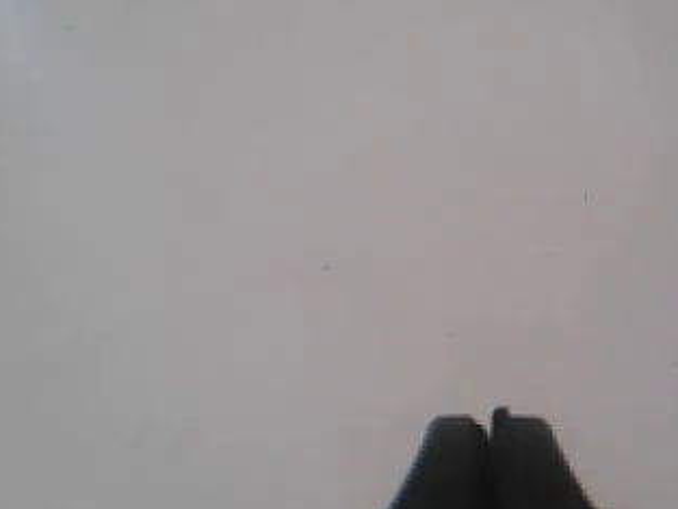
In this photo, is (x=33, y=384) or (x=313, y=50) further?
(x=313, y=50)

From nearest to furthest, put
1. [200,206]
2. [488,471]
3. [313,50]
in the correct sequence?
[488,471]
[200,206]
[313,50]

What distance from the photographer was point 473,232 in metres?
0.33

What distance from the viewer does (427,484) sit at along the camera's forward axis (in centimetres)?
10.0

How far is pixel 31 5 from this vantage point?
473 millimetres

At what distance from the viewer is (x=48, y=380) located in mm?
312

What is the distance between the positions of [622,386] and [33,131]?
0.776 feet

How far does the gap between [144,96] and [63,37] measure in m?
0.06

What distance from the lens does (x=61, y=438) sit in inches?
11.64

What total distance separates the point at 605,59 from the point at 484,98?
5.1cm

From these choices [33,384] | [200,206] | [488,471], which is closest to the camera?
[488,471]

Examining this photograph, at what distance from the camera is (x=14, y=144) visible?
39.9cm

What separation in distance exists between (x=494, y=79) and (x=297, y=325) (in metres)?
0.13

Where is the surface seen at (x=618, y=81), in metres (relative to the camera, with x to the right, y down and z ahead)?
(0.101, -0.063, 0.377)

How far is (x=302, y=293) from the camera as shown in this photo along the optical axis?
1.057 ft

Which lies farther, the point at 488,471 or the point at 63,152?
the point at 63,152

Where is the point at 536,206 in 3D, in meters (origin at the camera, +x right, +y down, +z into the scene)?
(0.063, -0.015, 0.335)

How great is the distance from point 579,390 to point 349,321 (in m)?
0.07

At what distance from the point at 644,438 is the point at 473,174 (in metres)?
0.12

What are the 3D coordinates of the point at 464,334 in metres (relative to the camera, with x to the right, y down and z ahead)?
(0.035, 0.023, 0.300)

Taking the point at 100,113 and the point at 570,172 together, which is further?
the point at 100,113

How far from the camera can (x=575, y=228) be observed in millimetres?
325

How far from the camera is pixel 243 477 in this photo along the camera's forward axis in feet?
0.91
